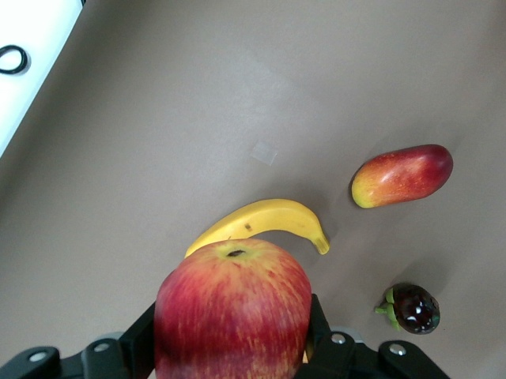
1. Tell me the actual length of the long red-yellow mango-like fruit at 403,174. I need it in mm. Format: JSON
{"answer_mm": 117}
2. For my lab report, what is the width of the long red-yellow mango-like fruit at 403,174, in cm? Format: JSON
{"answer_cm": 6.2}
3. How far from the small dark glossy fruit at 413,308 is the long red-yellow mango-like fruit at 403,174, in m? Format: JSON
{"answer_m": 0.172}
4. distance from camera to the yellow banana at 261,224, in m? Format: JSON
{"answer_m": 0.373}
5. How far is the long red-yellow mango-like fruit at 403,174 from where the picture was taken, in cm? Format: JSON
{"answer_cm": 35.0}
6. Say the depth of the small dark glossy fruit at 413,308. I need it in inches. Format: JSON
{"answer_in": 15.1}
